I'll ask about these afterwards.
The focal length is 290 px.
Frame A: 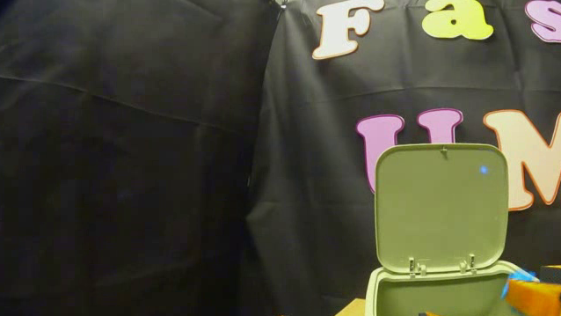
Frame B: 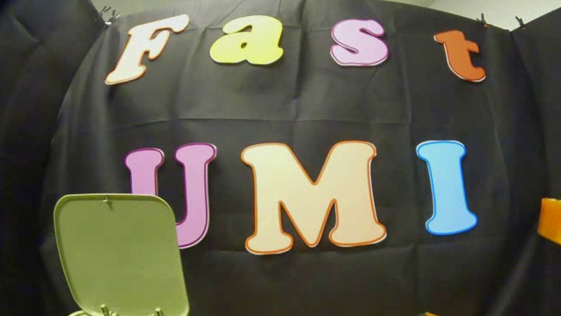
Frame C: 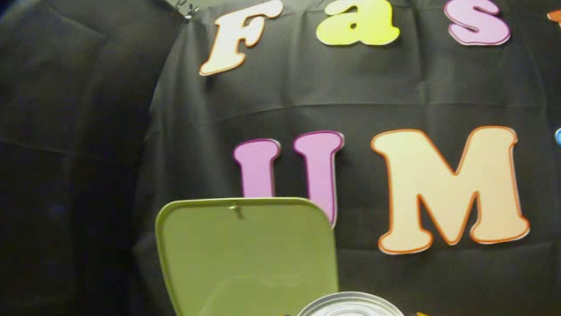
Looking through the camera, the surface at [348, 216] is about 57.9 centimeters away.
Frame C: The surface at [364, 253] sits 55.0 centimeters from the camera.
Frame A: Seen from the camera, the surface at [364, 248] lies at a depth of 76.7 centimeters.
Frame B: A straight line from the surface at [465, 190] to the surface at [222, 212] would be 64.0 centimeters long.
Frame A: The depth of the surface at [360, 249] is 77.3 centimeters.
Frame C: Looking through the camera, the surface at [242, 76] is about 76.8 centimeters away.
